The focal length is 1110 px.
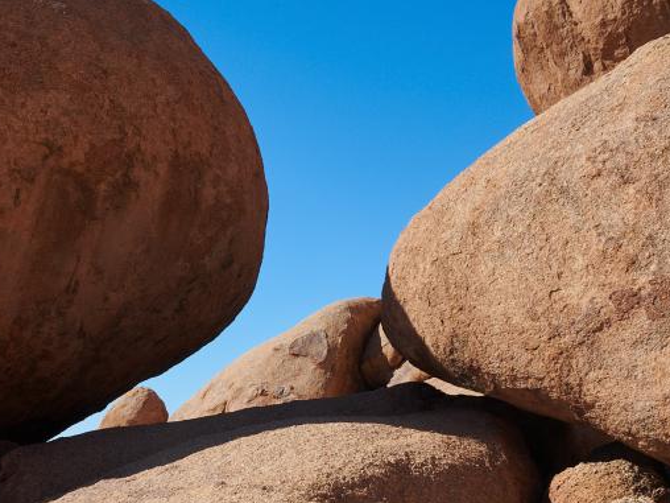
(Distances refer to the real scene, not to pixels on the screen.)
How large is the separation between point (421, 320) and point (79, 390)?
1720 millimetres

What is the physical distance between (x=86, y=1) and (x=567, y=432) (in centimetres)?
289

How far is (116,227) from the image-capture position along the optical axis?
4.93m

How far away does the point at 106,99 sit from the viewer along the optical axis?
188 inches

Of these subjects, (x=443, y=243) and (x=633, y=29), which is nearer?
(x=443, y=243)

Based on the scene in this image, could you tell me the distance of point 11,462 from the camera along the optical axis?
4797 millimetres

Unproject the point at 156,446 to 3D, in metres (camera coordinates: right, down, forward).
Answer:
(-0.80, 0.88, 4.96)

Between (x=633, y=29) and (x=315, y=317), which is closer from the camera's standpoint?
(x=633, y=29)

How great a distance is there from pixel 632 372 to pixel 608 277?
0.36 meters

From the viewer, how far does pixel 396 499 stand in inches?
156

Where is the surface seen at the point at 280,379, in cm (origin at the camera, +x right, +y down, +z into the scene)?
(-44, 102, 890)

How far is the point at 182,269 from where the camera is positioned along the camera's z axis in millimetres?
5370

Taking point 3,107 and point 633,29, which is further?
point 633,29

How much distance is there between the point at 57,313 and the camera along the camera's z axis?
4907 millimetres

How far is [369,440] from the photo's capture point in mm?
4320

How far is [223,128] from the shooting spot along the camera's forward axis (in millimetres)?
5400

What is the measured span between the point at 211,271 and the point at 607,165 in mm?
2023

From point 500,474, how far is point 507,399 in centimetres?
43

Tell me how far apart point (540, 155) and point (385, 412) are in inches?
54.4

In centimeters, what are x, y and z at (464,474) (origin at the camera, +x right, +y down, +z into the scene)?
(49, 84, 432)

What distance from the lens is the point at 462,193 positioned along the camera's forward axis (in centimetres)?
501

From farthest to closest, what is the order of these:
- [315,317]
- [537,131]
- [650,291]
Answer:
[315,317] → [537,131] → [650,291]

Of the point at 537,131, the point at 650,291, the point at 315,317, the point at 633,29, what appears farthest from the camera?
the point at 315,317
